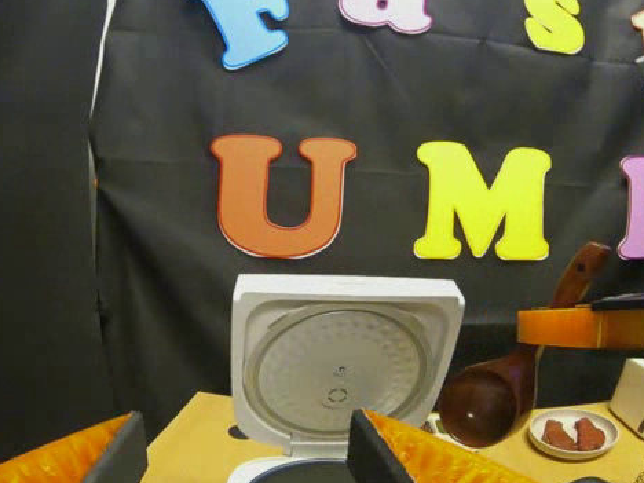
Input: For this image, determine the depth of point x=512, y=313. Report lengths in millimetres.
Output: ~939 millimetres
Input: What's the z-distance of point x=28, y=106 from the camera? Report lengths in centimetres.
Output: ~68 centimetres
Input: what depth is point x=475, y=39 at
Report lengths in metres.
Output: ~0.90 metres
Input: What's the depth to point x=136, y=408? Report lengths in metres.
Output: ~0.95 metres
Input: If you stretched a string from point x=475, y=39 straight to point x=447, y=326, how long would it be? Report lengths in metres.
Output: ~0.83 metres
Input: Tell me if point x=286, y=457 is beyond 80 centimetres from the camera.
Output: No
